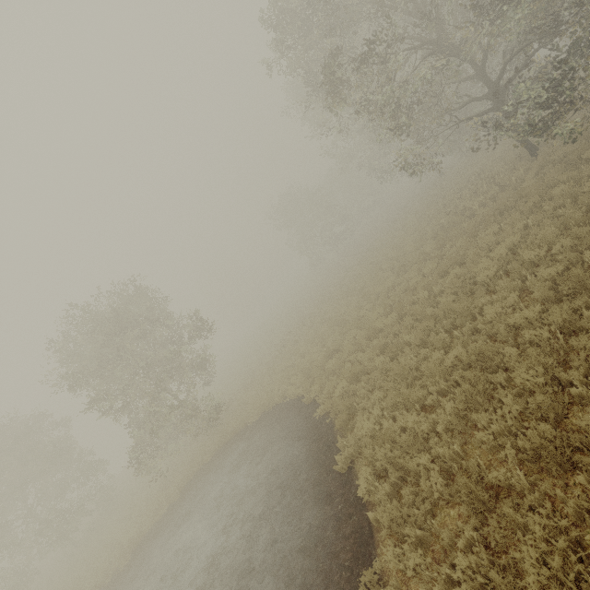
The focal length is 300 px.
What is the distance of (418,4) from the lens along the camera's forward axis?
14.2 meters

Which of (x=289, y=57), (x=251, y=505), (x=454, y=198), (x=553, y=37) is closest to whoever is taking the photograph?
(x=251, y=505)

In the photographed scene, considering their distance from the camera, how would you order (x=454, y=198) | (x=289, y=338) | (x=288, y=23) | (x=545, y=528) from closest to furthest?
(x=545, y=528), (x=288, y=23), (x=454, y=198), (x=289, y=338)

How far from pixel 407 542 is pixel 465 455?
188cm

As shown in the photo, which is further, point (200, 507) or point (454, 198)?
point (454, 198)

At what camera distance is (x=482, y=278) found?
9.20 meters

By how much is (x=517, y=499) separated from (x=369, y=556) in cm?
290

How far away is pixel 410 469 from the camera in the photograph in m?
5.86

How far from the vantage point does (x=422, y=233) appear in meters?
18.2

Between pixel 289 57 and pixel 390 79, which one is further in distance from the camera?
pixel 289 57

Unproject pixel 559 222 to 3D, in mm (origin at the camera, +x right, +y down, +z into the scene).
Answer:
(7876, -2158, 8797)

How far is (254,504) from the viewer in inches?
387

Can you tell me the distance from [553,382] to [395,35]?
1227 cm

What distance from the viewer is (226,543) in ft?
30.6

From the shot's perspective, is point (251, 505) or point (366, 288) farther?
point (366, 288)

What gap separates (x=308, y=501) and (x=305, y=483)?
70 cm

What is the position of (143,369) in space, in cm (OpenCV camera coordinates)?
(-823, 403, 1600)

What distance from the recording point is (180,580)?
9633mm

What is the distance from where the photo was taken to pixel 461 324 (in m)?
9.02

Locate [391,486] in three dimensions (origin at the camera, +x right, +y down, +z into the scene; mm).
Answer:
(2016, 4002, 6172)
